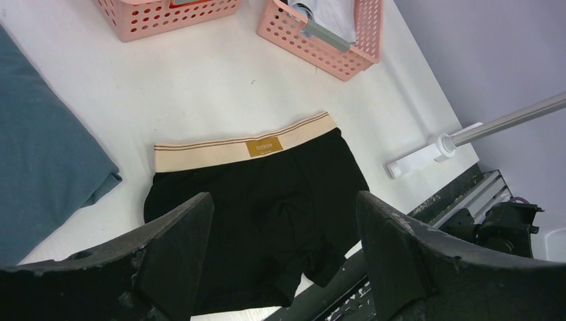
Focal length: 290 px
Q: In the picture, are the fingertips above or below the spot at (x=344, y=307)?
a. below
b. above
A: b
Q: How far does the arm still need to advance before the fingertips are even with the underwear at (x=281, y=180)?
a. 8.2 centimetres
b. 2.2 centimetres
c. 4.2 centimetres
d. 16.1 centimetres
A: d
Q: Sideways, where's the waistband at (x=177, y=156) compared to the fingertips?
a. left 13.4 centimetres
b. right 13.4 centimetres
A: a
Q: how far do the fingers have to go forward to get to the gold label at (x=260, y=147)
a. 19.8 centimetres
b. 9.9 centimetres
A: a
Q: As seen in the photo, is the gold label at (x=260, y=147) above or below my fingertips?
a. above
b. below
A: a
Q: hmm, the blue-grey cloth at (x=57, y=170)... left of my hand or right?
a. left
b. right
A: a
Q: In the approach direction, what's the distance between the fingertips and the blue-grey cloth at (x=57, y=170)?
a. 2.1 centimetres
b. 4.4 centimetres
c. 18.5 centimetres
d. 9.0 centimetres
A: d
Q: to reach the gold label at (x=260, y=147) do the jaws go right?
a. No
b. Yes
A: a
